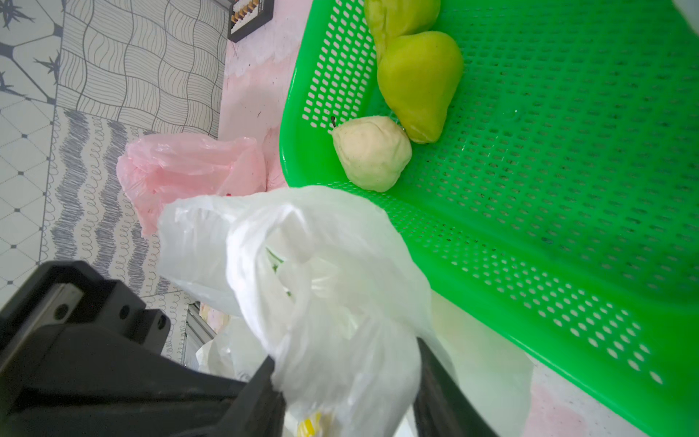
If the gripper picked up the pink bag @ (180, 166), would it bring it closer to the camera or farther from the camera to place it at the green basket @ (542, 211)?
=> Closer
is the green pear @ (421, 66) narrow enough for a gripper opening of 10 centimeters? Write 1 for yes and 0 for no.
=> 1
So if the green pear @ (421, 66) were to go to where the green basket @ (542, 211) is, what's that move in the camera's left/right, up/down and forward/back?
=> 9.7 centimeters right, then 11.1 centimeters down, then 0.3 centimeters back
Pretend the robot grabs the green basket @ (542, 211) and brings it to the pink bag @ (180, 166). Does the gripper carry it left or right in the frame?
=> Left
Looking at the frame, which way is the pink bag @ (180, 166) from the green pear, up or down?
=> Down
